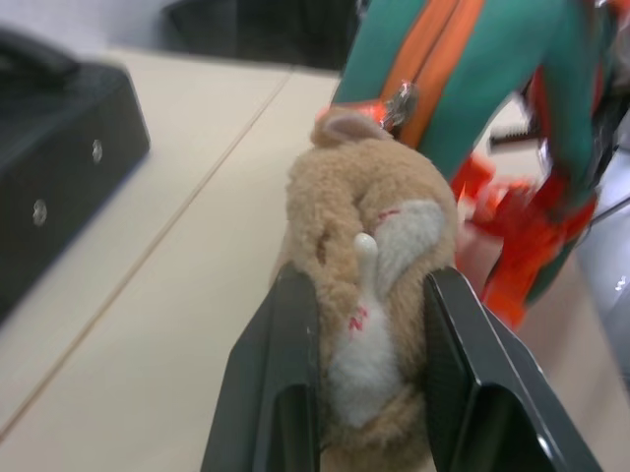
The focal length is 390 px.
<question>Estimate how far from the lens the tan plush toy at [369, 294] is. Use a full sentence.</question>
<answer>The camera is separated from the tan plush toy at [369, 294] by 7.7 centimetres.</answer>
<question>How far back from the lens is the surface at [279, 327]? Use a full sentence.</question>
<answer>The surface at [279, 327] sits 6.5 centimetres from the camera.</answer>
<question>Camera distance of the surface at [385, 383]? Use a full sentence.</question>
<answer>The range from the camera to the surface at [385, 383] is 7.2 centimetres.</answer>
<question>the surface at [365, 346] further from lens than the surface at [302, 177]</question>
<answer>no</answer>
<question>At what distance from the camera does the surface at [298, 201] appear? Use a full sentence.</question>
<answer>The surface at [298, 201] has a depth from the camera of 9.1 centimetres.</answer>
